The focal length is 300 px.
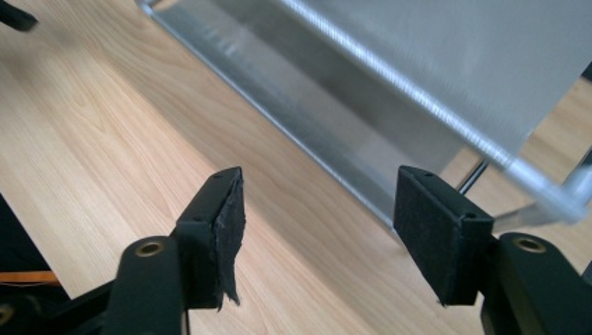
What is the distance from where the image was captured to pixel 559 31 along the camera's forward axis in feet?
0.562

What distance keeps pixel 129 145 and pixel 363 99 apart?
288mm

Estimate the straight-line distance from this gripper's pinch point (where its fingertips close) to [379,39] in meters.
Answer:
0.106

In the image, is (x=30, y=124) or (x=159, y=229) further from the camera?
(x=30, y=124)

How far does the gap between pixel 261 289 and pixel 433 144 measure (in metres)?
0.250

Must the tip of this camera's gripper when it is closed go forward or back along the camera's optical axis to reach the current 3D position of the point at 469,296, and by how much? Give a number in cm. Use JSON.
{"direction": "back", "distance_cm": 3.8}

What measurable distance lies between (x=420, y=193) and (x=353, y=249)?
0.243m

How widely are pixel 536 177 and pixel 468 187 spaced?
0.679 feet

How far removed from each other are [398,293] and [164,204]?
263 mm

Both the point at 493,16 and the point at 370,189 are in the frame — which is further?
the point at 370,189

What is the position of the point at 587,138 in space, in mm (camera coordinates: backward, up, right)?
(-352, 33, 340)

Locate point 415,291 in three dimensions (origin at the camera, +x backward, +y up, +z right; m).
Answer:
(-0.299, -0.123, 0.119)

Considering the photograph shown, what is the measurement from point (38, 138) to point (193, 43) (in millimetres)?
222

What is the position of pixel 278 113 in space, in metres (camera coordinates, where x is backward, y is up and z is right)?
(-0.369, 0.065, -0.021)

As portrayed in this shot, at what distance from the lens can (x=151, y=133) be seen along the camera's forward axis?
0.364 meters

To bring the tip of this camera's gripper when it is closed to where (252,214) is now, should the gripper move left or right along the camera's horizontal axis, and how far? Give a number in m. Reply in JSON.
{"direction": "left", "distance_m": 0.056}

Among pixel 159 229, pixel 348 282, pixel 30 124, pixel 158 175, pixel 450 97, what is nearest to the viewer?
pixel 450 97

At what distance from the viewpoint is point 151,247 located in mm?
68

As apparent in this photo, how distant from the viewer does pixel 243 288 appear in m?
0.302

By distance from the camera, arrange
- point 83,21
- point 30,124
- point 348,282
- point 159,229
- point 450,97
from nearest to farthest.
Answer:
point 450,97 < point 348,282 < point 159,229 < point 30,124 < point 83,21

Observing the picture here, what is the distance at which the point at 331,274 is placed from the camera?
306mm

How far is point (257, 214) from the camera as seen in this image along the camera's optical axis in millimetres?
328

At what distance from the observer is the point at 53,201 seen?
336mm

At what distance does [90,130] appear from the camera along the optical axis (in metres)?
0.366

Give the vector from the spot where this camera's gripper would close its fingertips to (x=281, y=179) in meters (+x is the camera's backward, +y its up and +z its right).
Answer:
(-0.230, -0.007, -0.025)

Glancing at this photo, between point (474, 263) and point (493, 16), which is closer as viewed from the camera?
point (474, 263)

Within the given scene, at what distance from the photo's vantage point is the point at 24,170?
349 millimetres
